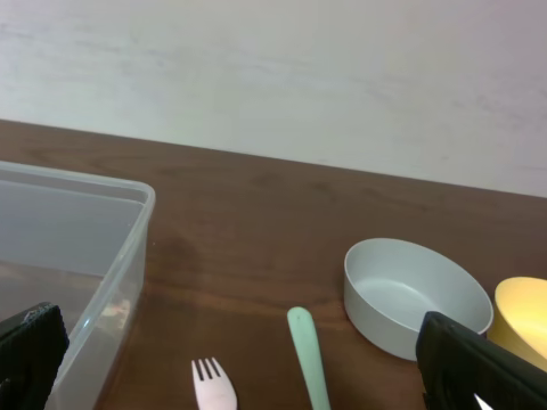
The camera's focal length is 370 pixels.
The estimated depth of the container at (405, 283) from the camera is 36.6cm.
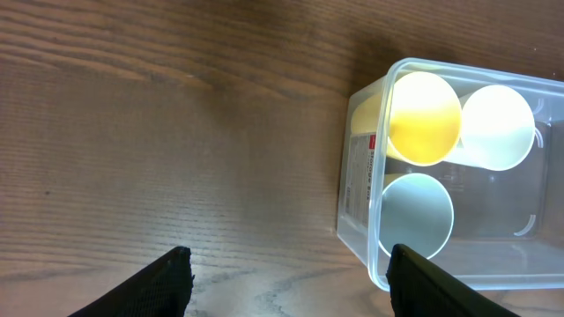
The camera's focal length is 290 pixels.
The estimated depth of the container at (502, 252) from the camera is 36.3cm.
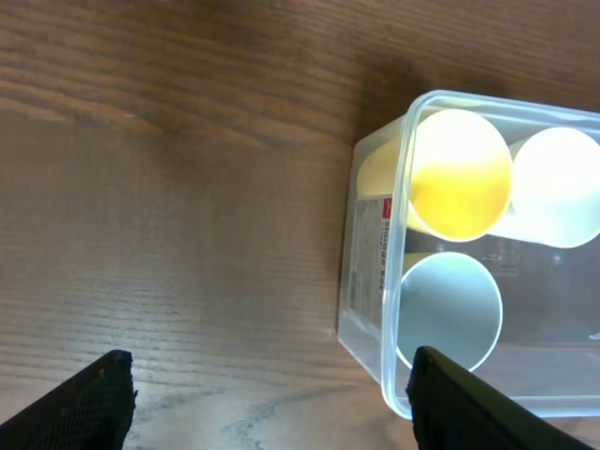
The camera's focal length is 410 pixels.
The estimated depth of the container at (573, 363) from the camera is 36.2cm.
